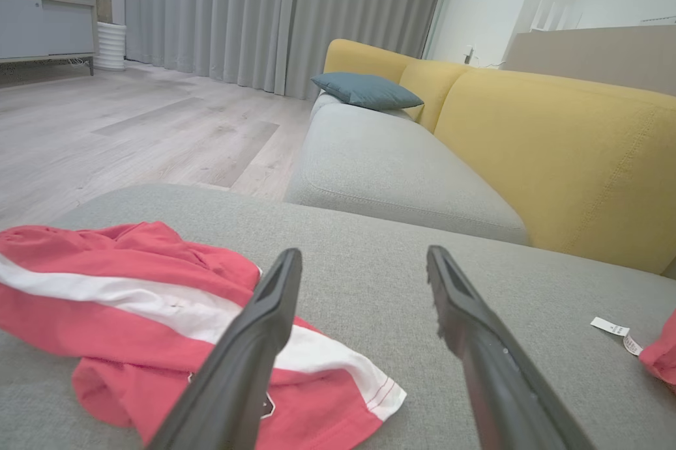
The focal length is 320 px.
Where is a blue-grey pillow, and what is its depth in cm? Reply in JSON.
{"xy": [366, 90], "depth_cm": 161.9}
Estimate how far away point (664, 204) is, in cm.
62.6
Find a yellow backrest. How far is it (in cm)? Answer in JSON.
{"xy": [603, 157], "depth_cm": 63.0}
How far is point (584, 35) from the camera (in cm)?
115.6
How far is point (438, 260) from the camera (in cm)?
9.6
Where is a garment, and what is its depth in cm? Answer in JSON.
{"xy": [119, 295], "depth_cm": 19.3}
